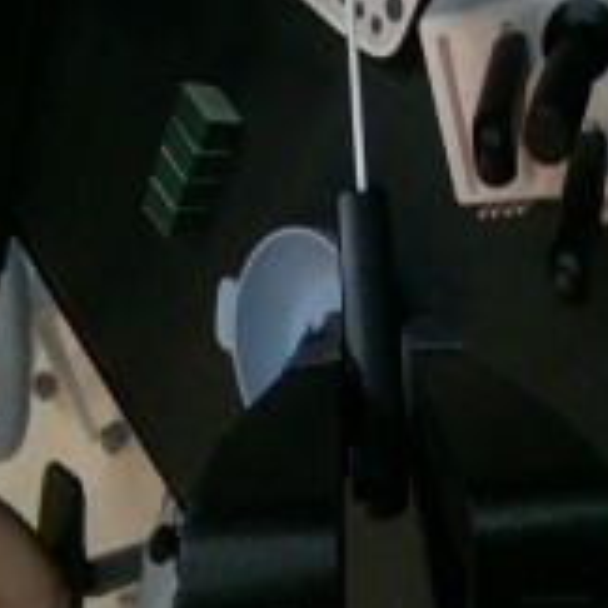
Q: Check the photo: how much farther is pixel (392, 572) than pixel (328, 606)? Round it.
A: 37 cm.
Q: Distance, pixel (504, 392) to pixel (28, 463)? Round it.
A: 258 cm.
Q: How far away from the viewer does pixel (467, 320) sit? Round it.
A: 38 cm.
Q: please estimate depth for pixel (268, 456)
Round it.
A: 8 cm.
